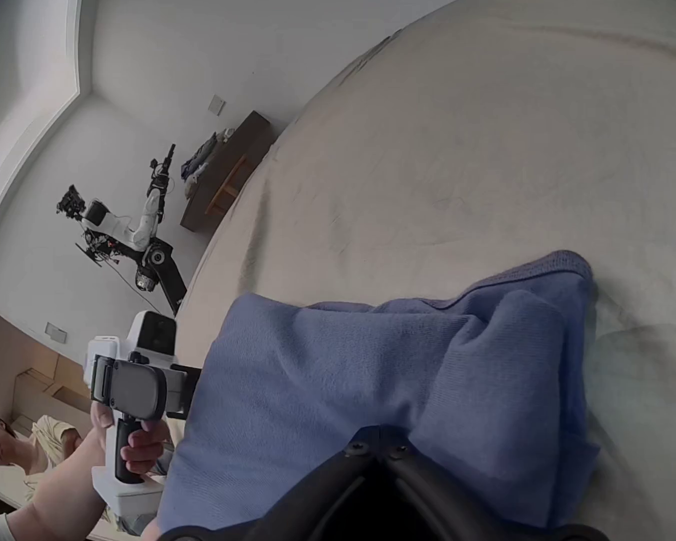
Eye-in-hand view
distance camera the spot at pixel (169, 128)
Give it in mm. A rough figure will do. -> It's about 1951 millimetres away.
how much farther is the spot at pixel (315, 365) compared to the spot at pixel (424, 368)
Give it in mm. A rough figure will do. -> By about 39 millimetres.
Distance of the spot at pixel (413, 324) from the lens? Give it in mm. A rough figure will do. -> Maybe 109 millimetres.
Estimate the camera's range to the spot at pixel (392, 332). Give it in mm. A rough figure will do. -> Looks like 113 millimetres.
What depth does the camera see the spot at pixel (307, 126) at? Give it in mm. A rough figure will do. -> 785 millimetres or so.
I need the actual distance from the spot at pixel (307, 126) to the spot at pixel (413, 324), not the on-screen one. Give it in mm. A rough figure will do. -> ~823 millimetres
Can you estimate how far the spot at pixel (533, 244) is from the spot at pixel (392, 332)? Give it in mm. A rough figure will do. -> Just about 68 millimetres.
